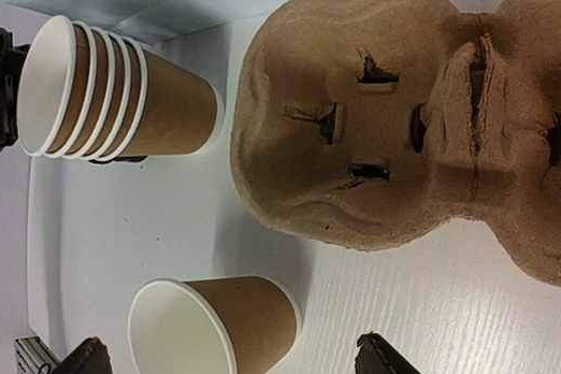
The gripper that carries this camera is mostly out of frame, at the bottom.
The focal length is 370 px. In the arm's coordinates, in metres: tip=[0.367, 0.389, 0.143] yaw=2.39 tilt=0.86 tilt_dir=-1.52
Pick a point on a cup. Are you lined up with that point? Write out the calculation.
Cup: pixel (182, 346)
Spot straight below the gripper: (388, 274)
Gap right in the picture ≈ -0.101 m
Gap up in the picture ≈ -0.043 m
Picture right, in the arm's axes = (cos(yaw), sin(yaw)) = (cos(2.39), sin(2.39)) = (-0.731, 0.683)
Picture up, in the arm's axes = (-sin(yaw), cos(yaw)) = (-0.683, -0.731)
Move = gap right × picture right + gap up × picture up = -0.101 × (-0.731, 0.683) + (-0.043) × (-0.683, -0.731) = (0.103, -0.038) m
New position = tip + move = (0.367, 0.389) + (0.103, -0.038) = (0.470, 0.351) m
Distance to move = √(0.103² + (-0.038)²) = 0.110 m
Lined up (within 0.02 m)? 0.110 ≥ 0.02, so no
